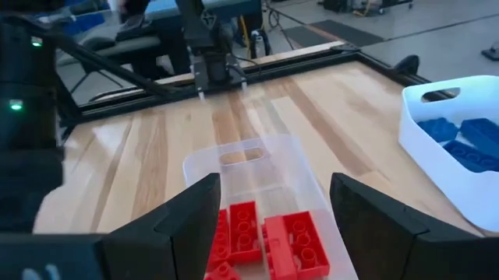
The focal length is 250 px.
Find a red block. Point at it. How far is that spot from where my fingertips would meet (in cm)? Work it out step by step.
Where the fingertips would meet: at (276, 183), depth ~ 10.9 cm
Red block: at (243, 232), depth ~ 27.0 cm
Forward = object depth - fingertip depth = 27.0 - 10.9 = 16.1 cm
Right of the fingertips ~ -2.0 cm
Down from the fingertips ~ 8.0 cm
Straight-line distance = sqrt(forward**2 + right**2 + down**2) = sqrt(16.1**2 + (-2.0)**2 + 8.0**2) = 18.1 cm
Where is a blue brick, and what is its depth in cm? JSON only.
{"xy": [479, 128], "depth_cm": 34.3}
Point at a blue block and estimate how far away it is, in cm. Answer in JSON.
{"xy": [439, 127], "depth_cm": 36.5}
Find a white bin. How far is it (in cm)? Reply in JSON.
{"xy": [470, 189], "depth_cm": 25.5}
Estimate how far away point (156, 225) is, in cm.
6.1
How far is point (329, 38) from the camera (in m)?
3.639
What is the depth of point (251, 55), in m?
1.432
